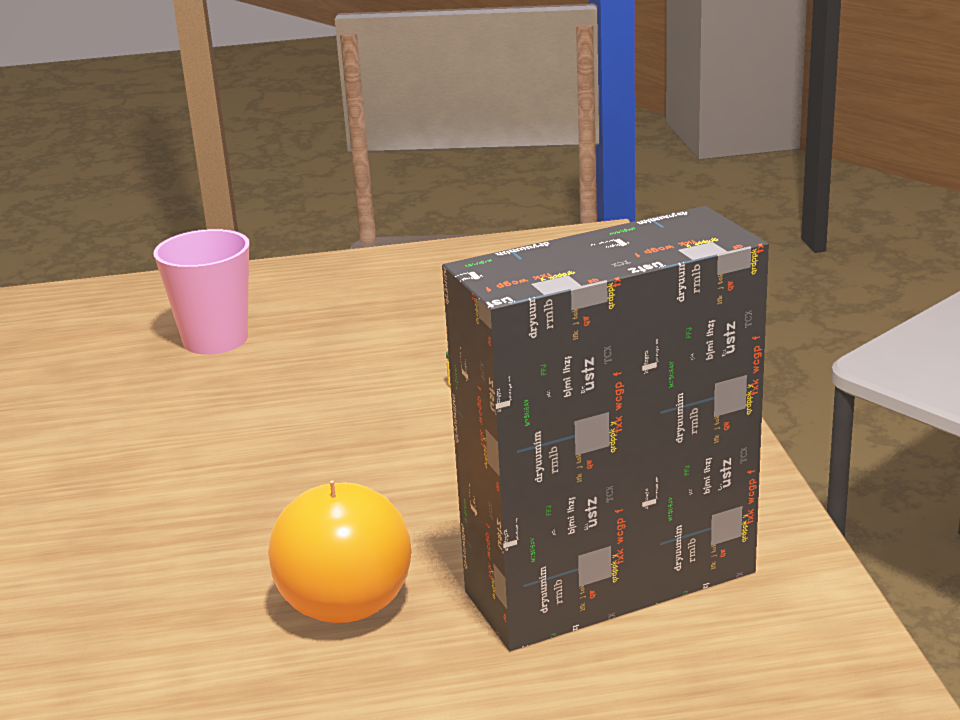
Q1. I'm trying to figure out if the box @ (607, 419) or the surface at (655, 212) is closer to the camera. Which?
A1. the box @ (607, 419)

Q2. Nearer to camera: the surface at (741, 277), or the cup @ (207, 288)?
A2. the surface at (741, 277)

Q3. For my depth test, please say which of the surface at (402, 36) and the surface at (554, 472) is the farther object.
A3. the surface at (402, 36)

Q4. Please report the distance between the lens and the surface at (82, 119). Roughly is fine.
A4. 4.78 m

